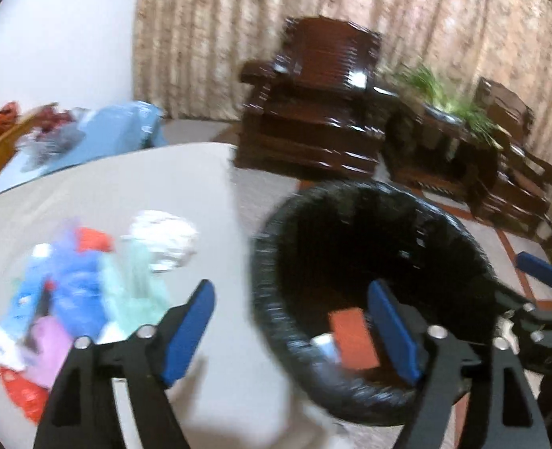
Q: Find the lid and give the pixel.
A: I can't spot any lid.
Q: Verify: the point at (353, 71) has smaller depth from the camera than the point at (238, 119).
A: yep
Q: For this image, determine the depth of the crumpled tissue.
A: 0.8 feet
